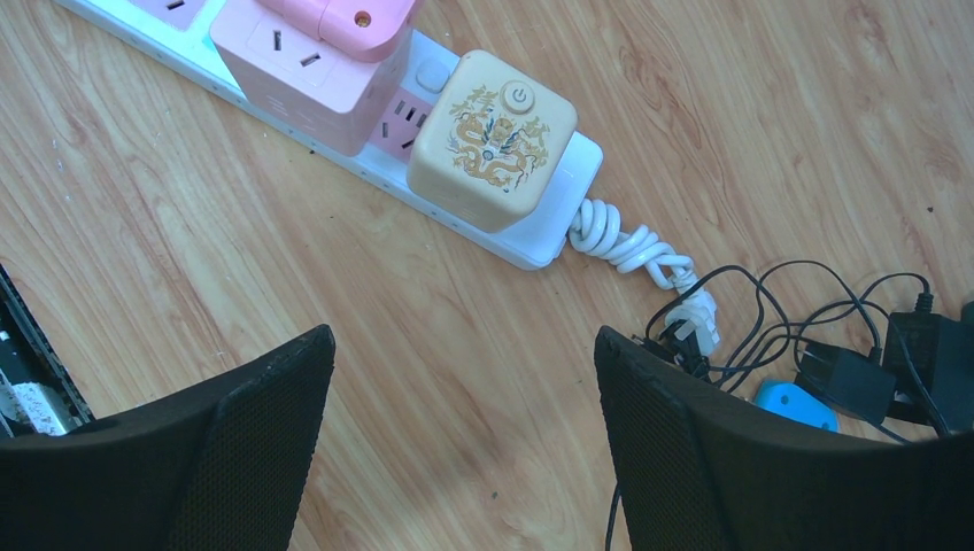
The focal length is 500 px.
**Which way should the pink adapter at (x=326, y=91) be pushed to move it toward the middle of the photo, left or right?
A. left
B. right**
B

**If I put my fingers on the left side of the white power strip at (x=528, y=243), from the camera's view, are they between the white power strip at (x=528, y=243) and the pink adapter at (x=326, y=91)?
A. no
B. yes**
B

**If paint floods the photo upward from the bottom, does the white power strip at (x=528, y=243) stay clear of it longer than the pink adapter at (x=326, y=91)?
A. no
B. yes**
A

